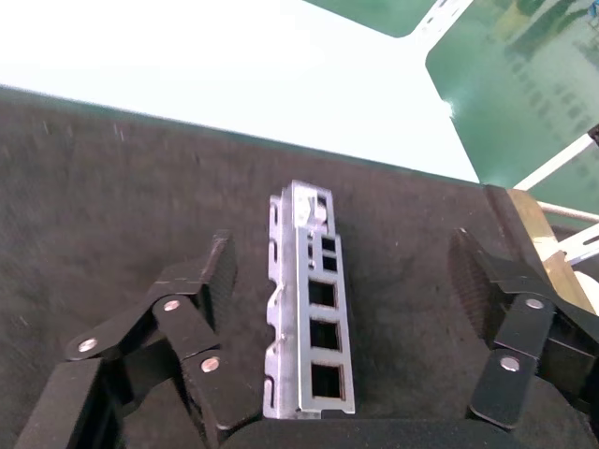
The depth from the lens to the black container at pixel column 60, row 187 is 0.220 meters.
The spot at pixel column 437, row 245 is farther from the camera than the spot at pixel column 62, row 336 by 0.135 meters.
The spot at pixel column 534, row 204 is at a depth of 0.395 meters.
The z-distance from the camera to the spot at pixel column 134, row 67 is 0.367 meters.
